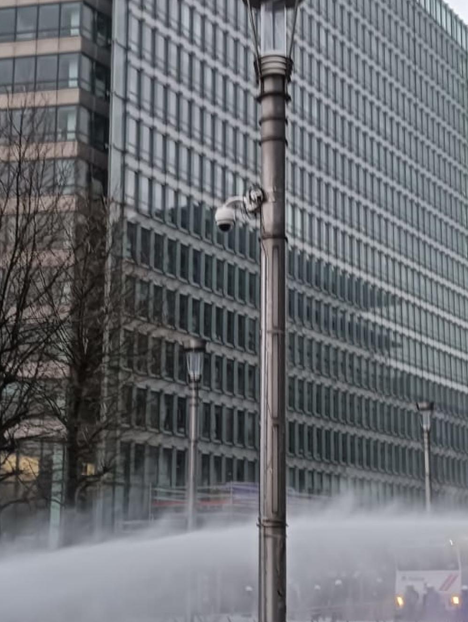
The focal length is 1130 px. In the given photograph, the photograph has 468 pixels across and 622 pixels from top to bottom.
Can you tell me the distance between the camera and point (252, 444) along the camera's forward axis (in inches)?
2878

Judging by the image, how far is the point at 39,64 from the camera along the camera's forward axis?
2488 inches

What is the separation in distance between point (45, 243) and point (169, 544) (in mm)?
7417

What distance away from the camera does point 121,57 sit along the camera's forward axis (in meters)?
65.5

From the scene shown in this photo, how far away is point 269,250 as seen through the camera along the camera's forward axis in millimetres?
11538

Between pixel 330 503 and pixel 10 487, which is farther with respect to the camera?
pixel 330 503

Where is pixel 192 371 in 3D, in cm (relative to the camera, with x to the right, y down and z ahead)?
(-106, 154, 2862)

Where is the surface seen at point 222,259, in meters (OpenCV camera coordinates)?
(-0.72, -3.31, 73.35)

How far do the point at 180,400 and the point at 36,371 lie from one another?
41.2 meters

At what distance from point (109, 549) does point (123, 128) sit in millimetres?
44662

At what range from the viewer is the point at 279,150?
467 inches

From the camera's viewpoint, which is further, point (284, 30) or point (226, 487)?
point (226, 487)

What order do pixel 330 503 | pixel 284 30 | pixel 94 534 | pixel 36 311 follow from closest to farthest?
1. pixel 284 30
2. pixel 36 311
3. pixel 94 534
4. pixel 330 503

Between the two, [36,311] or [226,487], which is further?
[226,487]

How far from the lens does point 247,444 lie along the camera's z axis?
7236 cm

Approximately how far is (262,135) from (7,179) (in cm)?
1598

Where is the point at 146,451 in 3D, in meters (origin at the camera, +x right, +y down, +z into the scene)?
(-4.82, 7.75, 62.68)

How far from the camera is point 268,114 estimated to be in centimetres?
1174

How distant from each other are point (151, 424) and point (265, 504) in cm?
5150

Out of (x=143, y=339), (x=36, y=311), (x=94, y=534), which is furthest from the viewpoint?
(x=94, y=534)

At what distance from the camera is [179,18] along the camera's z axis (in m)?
72.2

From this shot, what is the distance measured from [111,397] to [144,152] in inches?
1555

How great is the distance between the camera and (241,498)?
43.3 meters
